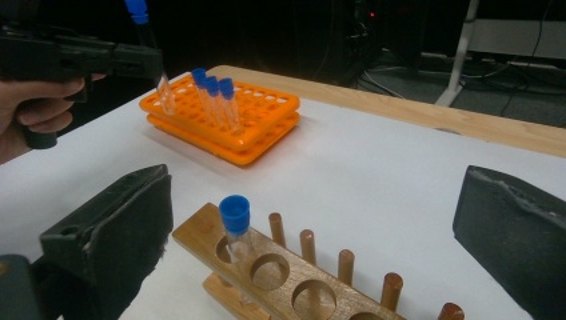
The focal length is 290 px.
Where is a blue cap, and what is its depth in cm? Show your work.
Position in the image: (234, 204)
Endpoints: (234, 195), (234, 234)
Size in the image = 234 - 195 = 39 px
True size: about 2.1 cm
Depth = focal length * true size / size in the image = 290 * 2.1 / 39 = 15.6 cm
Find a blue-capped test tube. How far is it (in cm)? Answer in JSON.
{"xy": [224, 83], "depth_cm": 31.0}
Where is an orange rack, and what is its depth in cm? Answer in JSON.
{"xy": [267, 107], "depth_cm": 39.6}
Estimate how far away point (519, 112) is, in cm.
140.6
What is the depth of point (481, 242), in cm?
7.7
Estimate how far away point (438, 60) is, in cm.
196.6
